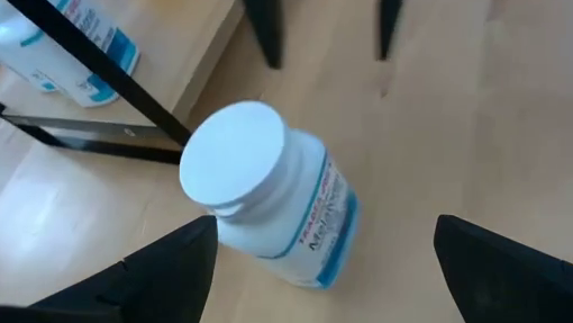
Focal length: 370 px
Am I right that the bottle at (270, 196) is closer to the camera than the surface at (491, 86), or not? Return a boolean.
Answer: True
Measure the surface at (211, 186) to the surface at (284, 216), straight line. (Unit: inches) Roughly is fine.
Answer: About 1 in.
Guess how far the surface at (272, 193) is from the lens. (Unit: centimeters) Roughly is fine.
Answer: 11 cm from the camera.
